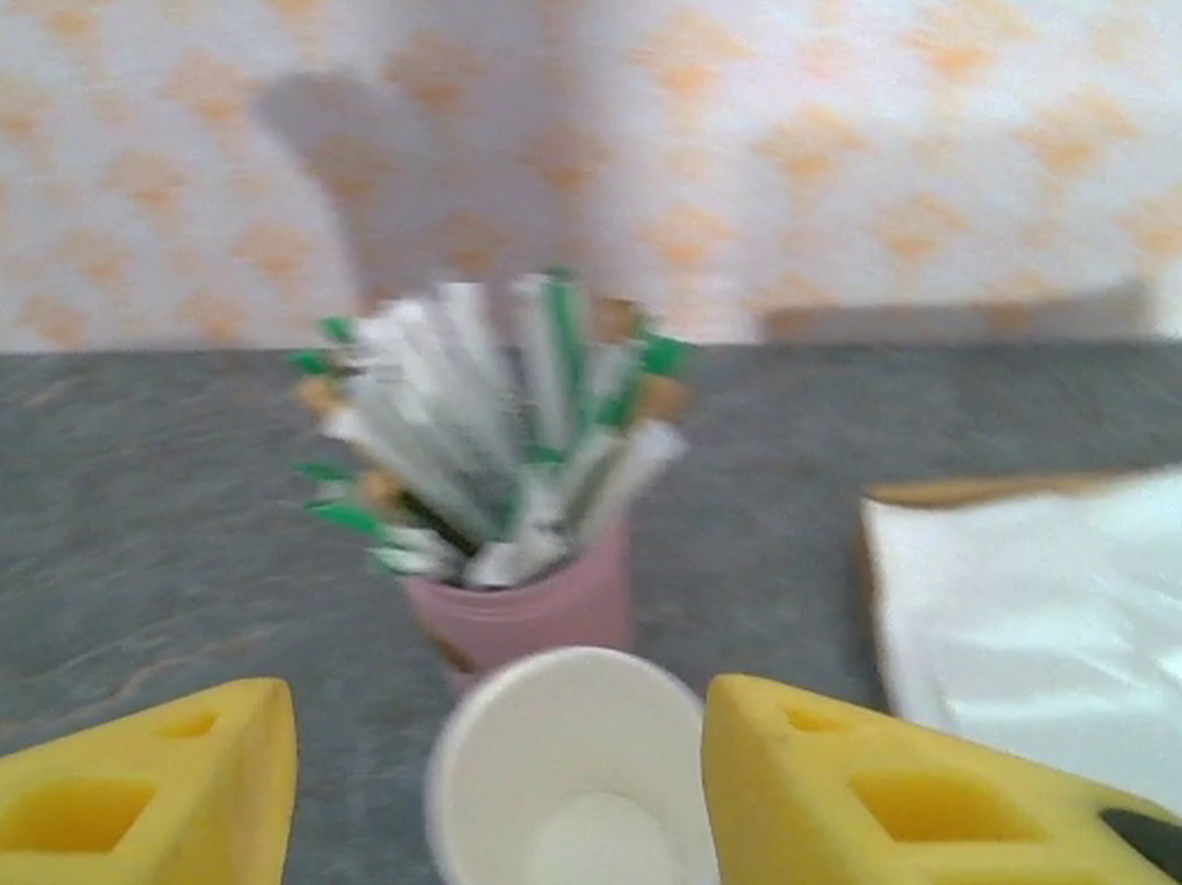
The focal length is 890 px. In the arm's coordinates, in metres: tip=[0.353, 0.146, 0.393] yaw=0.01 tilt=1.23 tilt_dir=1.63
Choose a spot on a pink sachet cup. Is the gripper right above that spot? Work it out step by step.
Pink sachet cup: at (481, 630)
Spot straight below the gripper: below the image
Error right in the image ≈ -0.045 m
Error up in the image ≈ 0.147 m
Image right, in the arm's axes = (cos(yaw), sin(yaw)) = (cos(0.01), sin(0.01)) = (1.000, 0.010)
Image up, in the arm's axes = (-sin(yaw), cos(yaw)) = (-0.010, 1.000)
Move = error right × image right + error up × image up = -0.045 × (1.000, 0.010) + 0.147 × (-0.010, 1.000) = (-0.046, 0.147) m
Target = tip + move = (0.353, 0.146) + (-0.046, 0.147) = (0.307, 0.293) m
Length of the move = √((-0.046)² + 0.147²) = 0.154 m
Lined up (within 0.02 m)? 0.154 ≥ 0.02, so no
